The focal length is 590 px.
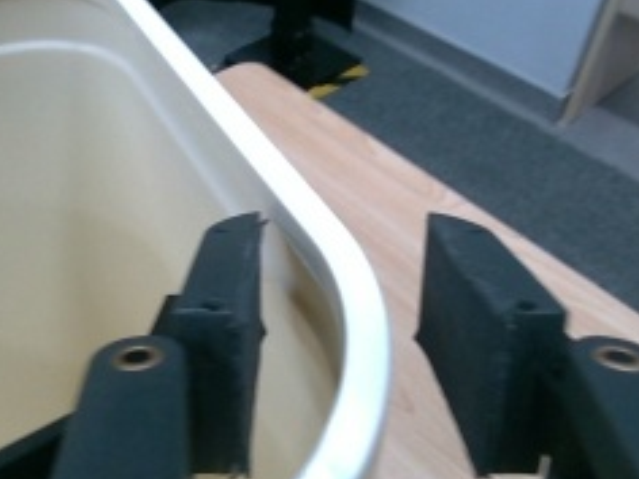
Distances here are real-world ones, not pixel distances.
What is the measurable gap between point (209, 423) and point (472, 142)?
151.1 centimetres

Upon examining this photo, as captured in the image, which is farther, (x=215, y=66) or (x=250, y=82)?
(x=215, y=66)

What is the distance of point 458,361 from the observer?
86 millimetres

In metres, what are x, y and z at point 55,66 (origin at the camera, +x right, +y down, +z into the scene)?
(-0.087, -0.057, 0.187)

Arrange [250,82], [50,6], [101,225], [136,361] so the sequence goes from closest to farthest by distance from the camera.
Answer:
[136,361]
[50,6]
[101,225]
[250,82]

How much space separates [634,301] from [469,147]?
0.529 metres

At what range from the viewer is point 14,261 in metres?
0.217

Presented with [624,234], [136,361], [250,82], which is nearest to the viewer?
[136,361]

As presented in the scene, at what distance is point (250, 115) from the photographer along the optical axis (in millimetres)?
606

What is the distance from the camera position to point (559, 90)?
1522 mm

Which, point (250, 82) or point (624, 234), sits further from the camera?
point (624, 234)

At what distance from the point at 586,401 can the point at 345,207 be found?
18.17 inches

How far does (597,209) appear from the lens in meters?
1.361

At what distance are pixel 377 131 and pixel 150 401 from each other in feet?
4.974

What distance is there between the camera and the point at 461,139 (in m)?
1.517

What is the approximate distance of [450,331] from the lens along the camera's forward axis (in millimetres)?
89

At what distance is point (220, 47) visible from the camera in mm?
1792

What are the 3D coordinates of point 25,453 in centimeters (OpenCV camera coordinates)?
(-3.1, 2.3, 6.1)

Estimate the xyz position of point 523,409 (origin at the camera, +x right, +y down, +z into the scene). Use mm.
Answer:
(26, 22, 76)

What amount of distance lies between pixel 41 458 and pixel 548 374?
0.059m

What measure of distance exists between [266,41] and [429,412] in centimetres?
156.9

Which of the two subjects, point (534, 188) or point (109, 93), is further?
point (534, 188)

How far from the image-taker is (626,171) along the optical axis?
1444 millimetres
